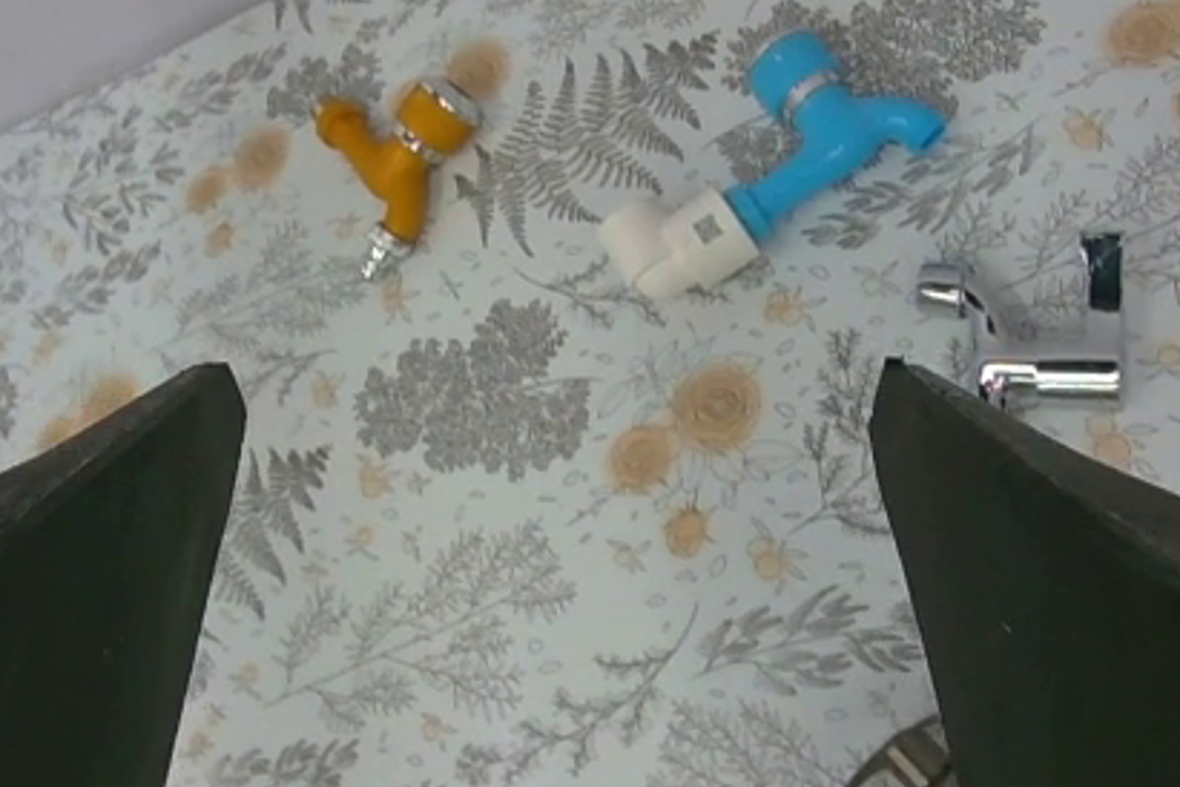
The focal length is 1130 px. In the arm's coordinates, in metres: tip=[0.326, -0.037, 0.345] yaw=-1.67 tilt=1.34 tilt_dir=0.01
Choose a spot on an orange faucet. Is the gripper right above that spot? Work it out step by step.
Orange faucet: pixel (437, 116)
Going straight down, the gripper lands at: (928, 642)
Gap right in the picture ≈ -0.201 m
Gap up in the picture ≈ 0.263 m
Picture right, in the arm's axes = (cos(yaw), sin(yaw)) = (cos(-1.67), sin(-1.67)) = (-0.099, -0.995)
Picture up, in the arm's axes = (-sin(yaw), cos(yaw)) = (0.995, -0.099)
Move = gap right · picture right + gap up · picture up = -0.201 · (-0.099, -0.995) + 0.263 · (0.995, -0.099) = (0.282, 0.174) m
Goal = tip + move = (0.326, -0.037) + (0.282, 0.174) = (0.608, 0.137) m
Distance to move = √(0.282² + 0.174²) = 0.331 m
Lined up (within 0.02 m)? 0.331 ≥ 0.02, so no
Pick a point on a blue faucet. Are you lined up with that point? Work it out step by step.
Blue faucet: pixel (793, 78)
Going straight down, the gripper lands at: (928, 642)
Gap right in the picture ≈ -0.019 m
Gap up in the picture ≈ 0.234 m
Picture right, in the arm's axes = (cos(yaw), sin(yaw)) = (cos(-1.67), sin(-1.67)) = (-0.099, -0.995)
Picture up, in the arm's axes = (-sin(yaw), cos(yaw)) = (0.995, -0.099)
Move = gap right · picture right + gap up · picture up = -0.019 · (-0.099, -0.995) + 0.234 · (0.995, -0.099) = (0.235, -0.004) m
Goal = tip + move = (0.326, -0.037) + (0.235, -0.004) = (0.561, -0.041) m
Distance to move = √(0.235² + (-0.004)²) = 0.235 m
Lined up (within 0.02 m)? 0.235 ≥ 0.02, so no
